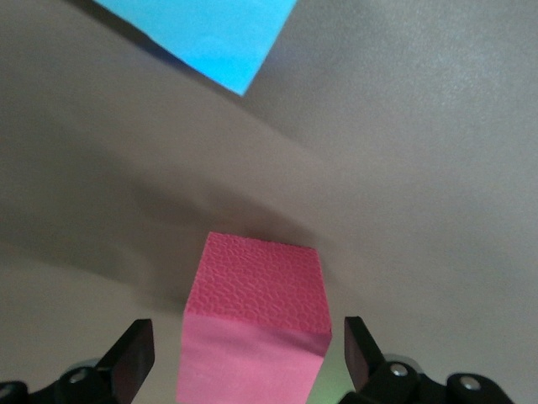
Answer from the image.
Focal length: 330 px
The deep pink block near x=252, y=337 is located 0.039 meters from the end effector's fingertips.
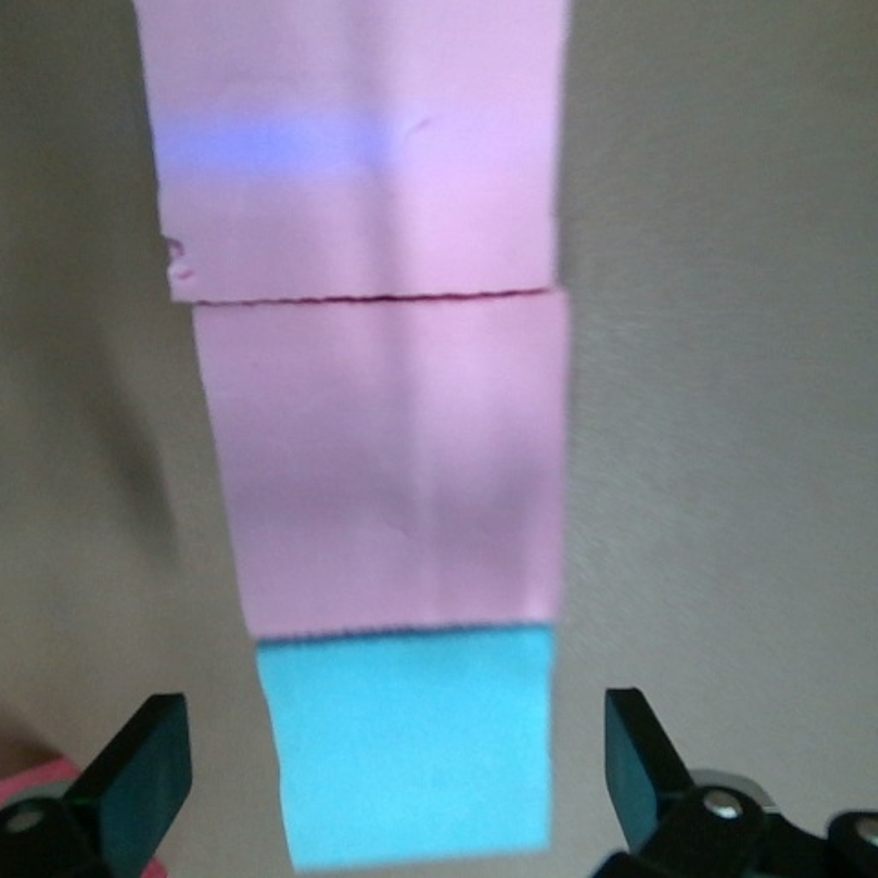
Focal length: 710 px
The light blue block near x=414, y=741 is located 0.022 meters from the end effector's fingertips.
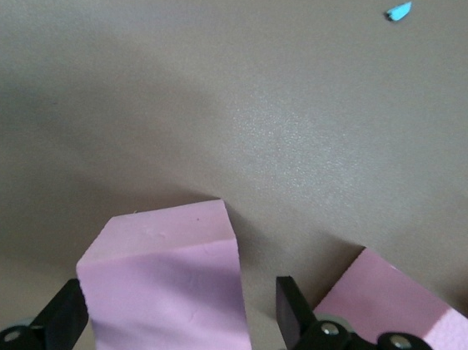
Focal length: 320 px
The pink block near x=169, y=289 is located 0.046 meters from the end effector's fingertips.
